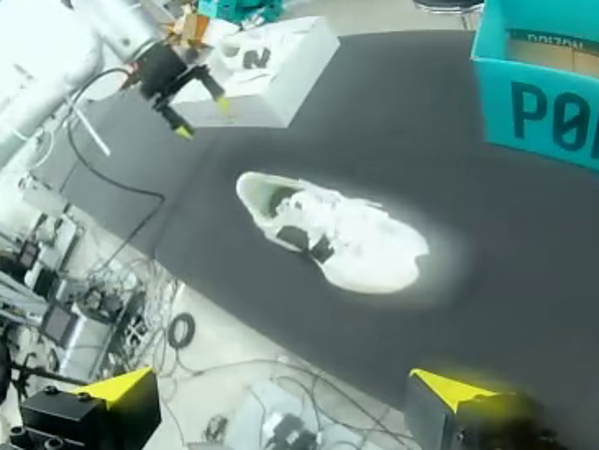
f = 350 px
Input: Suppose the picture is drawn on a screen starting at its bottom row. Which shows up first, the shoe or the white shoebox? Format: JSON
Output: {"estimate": "the shoe"}
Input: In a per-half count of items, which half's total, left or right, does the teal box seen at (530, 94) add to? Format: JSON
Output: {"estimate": "right"}
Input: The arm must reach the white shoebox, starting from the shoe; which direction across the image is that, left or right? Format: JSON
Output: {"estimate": "left"}
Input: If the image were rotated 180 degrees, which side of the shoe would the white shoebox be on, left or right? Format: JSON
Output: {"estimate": "right"}
